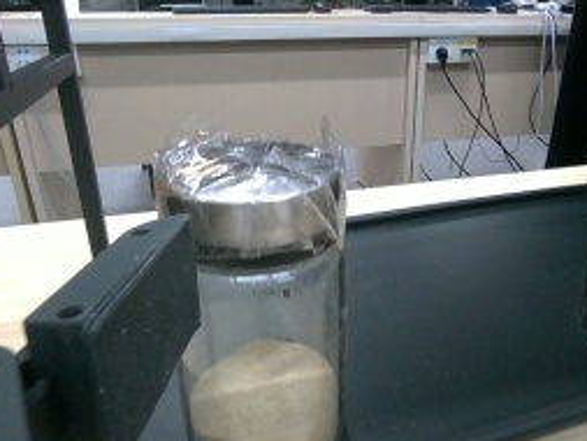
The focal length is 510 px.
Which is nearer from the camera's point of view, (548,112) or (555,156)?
(555,156)

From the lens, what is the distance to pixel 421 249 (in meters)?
0.324

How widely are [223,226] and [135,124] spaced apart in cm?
149.1

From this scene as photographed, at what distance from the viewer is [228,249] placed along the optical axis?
13.5 centimetres

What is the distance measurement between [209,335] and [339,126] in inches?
60.05

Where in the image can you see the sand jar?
[258, 321]

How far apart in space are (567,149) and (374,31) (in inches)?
26.27

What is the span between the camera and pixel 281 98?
5.120ft

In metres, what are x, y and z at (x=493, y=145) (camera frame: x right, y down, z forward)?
(0.822, -0.310, 1.986)

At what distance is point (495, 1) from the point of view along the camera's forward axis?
5.732 feet

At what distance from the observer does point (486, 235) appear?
33.8 centimetres

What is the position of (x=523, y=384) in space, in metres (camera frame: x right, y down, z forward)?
(0.100, 0.071, 0.211)

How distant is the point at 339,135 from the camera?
1645 millimetres

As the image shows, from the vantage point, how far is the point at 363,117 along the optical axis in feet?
5.335

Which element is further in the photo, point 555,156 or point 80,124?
point 555,156

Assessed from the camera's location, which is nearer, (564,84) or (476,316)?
(476,316)

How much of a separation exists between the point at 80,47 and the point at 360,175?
124.9 centimetres

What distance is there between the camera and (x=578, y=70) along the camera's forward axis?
1.289m
